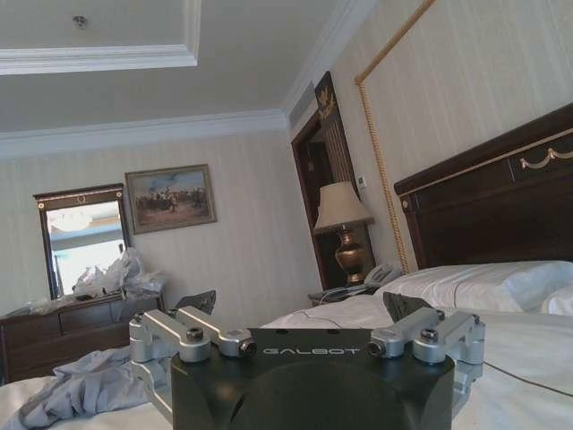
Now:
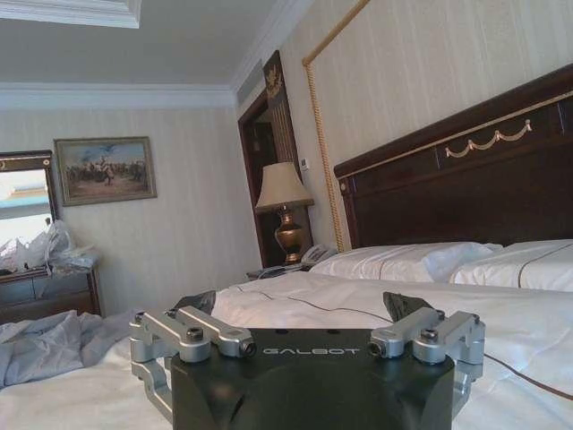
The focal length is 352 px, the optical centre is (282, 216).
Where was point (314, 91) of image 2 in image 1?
[369, 109]
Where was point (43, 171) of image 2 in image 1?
[116, 202]
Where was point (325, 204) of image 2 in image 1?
[386, 223]
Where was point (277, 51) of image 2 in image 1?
[328, 72]
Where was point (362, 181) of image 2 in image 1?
[425, 197]
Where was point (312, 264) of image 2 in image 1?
[376, 286]
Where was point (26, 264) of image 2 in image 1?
[104, 289]
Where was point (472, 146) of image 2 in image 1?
[553, 155]
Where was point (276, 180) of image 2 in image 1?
[333, 200]
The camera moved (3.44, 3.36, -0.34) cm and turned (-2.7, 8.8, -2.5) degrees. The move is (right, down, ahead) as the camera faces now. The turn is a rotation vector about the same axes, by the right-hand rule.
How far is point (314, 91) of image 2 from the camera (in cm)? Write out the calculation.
In image 1: (369, 109)
Lens distortion: small
Without the rotation = (369, 109) rotated by (2.7, -8.8, 2.5) degrees = (319, 96)
Parallax in x = 319 - 314 = 5 px, too small to triangulate
Depth ~ 239.4 cm
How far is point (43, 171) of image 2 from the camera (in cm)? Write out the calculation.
In image 1: (116, 202)
Lens distortion: small
Without the rotation = (116, 202) rotated by (2.7, -8.8, 2.5) degrees = (45, 174)
Parallax in y = 174 - 171 = 3 px, too small to triangulate
Depth ~ 302.8 cm
